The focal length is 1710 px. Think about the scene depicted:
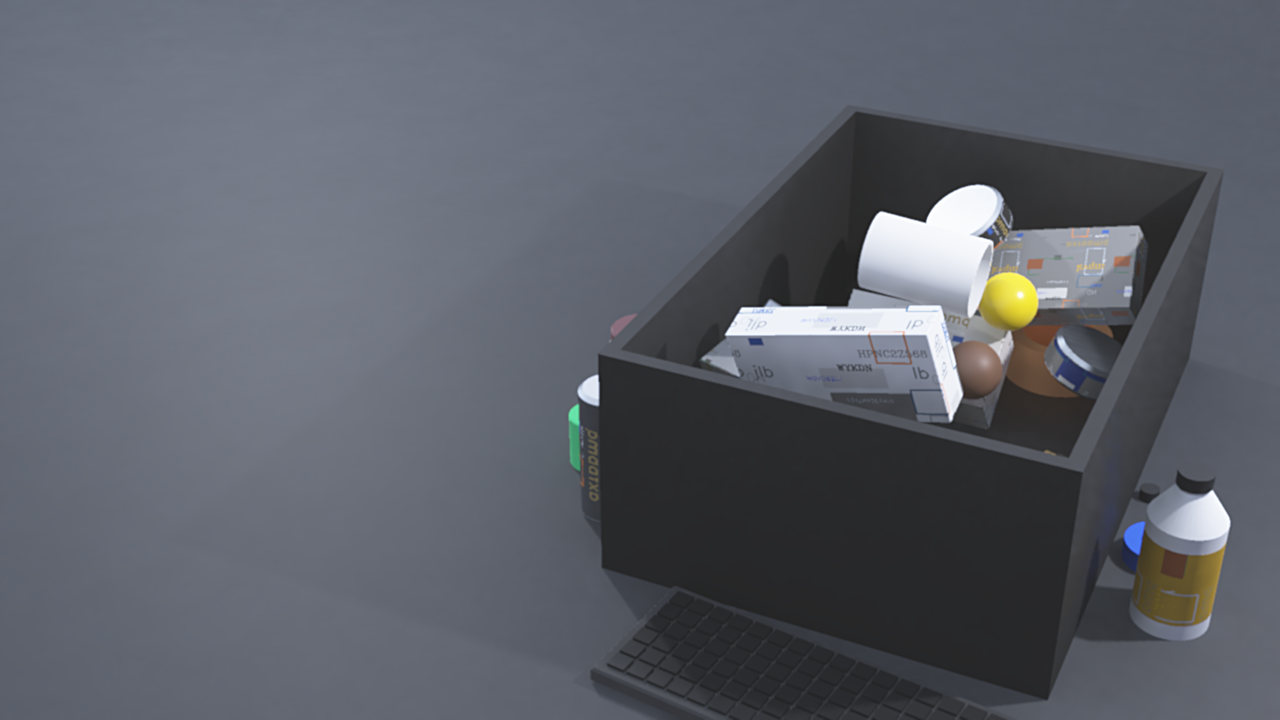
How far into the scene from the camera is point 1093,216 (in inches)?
70.43

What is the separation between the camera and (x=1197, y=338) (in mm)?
1866

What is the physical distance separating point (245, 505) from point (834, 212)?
27.74 inches

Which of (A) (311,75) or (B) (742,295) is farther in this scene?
(A) (311,75)

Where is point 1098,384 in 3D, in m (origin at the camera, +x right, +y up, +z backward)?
(0.444, -0.024, -1.654)

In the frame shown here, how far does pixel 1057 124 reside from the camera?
2.387 m

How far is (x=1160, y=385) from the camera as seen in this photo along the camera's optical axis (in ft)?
5.313

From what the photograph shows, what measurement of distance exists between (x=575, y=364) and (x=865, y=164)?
389 mm

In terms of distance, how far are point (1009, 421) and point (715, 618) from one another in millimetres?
449

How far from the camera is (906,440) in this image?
4.297 ft

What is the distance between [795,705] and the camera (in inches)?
52.66

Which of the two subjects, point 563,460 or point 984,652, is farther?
point 563,460

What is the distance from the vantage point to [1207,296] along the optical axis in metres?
1.950

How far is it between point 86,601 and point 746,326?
2.024 feet

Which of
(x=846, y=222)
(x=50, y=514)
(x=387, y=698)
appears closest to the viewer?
(x=387, y=698)

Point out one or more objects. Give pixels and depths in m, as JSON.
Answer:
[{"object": "cap", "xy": [1148, 492], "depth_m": 1.594}]

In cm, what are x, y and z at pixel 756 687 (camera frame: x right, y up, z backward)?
(9.2, -26.0, -135.5)

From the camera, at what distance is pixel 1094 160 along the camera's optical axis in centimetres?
176.0
